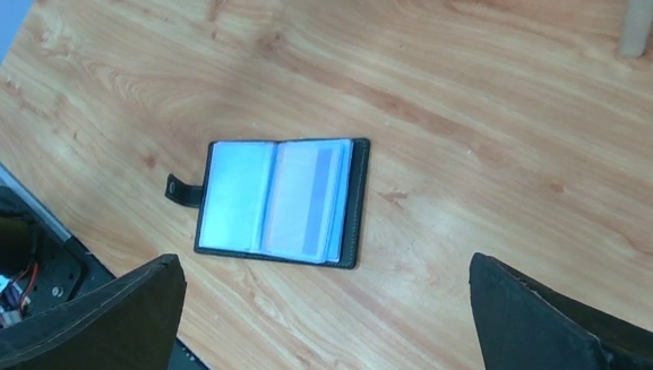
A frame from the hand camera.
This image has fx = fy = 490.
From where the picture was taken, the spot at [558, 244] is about 31.0 centimeters away.
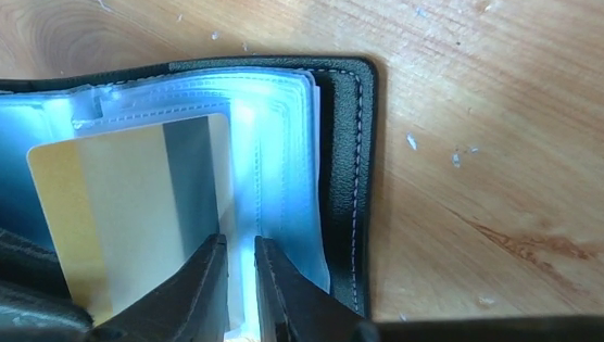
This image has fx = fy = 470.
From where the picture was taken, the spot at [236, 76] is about 12.6 centimeters away.
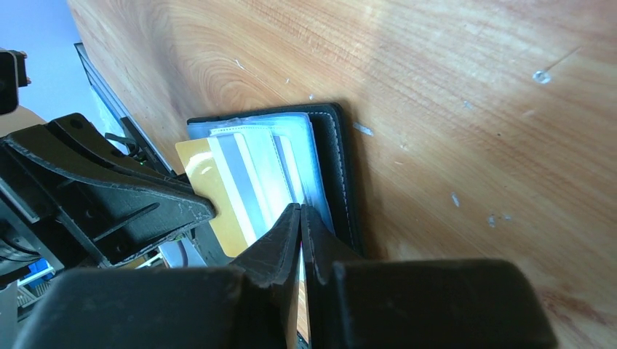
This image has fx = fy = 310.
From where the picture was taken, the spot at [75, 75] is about 55.9 centimeters away.
